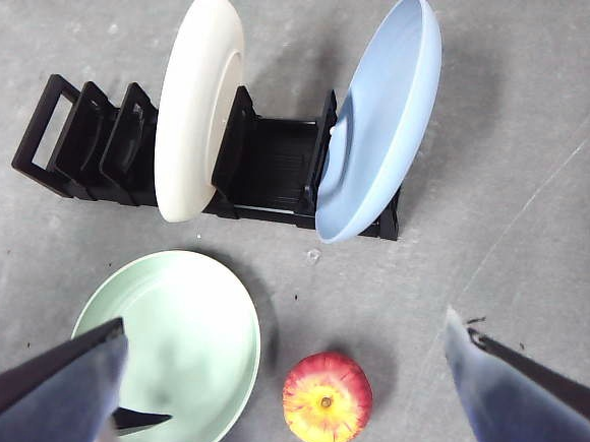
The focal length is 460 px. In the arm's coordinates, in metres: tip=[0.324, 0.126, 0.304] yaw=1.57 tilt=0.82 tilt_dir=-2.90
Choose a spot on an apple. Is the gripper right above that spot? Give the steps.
Apple: at (329, 399)
Going straight down, the gripper lands at: (364, 401)
Gap right in the image ≈ -0.026 m
Gap up in the image ≈ 0.001 m
Image right, in the arm's axes = (cos(yaw), sin(yaw)) = (cos(1.57), sin(1.57)) = (0.001, 1.000)
Image up, in the arm's axes = (-sin(yaw), cos(yaw)) = (-1.000, 0.001)
Move = gap right · image right + gap up · image up = -0.026 · (0.001, 1.000) + 0.001 · (-1.000, 0.001) = (-0.001, -0.026) m
Goal = tip + move = (0.324, 0.126) + (-0.001, -0.026) = (0.323, 0.100) m
Length of the move = √((-0.001)² + (-0.026)²) = 0.026 m
Lined up (within 0.02 m)? 0.026 ≥ 0.02, so no
